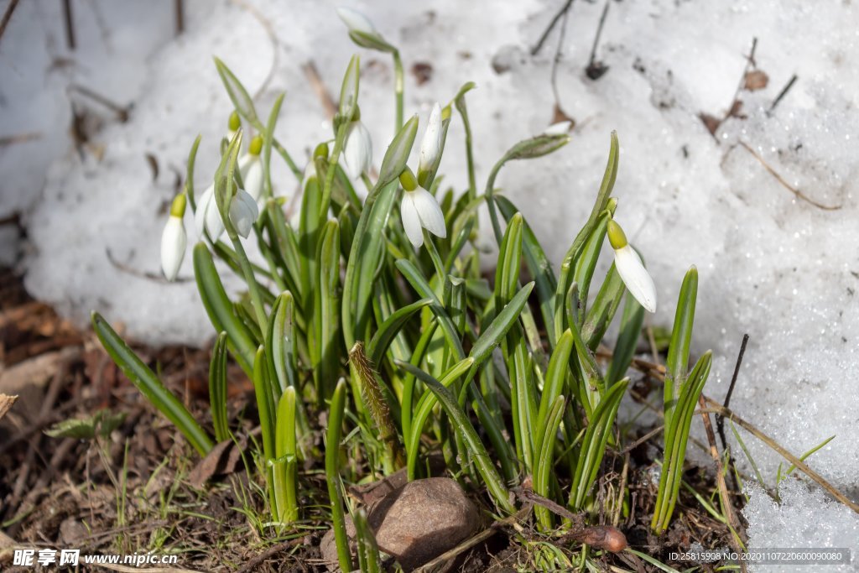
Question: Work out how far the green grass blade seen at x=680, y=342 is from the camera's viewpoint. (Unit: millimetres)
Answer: ~321mm

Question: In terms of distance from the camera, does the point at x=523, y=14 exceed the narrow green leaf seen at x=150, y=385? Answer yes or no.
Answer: yes

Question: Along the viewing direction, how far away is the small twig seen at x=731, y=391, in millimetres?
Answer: ~333mm

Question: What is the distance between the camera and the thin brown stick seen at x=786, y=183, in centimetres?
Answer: ~39.6cm

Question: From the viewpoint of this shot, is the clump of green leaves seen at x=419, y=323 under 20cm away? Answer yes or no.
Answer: no

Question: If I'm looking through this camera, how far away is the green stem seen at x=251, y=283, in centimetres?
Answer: ~34.7cm

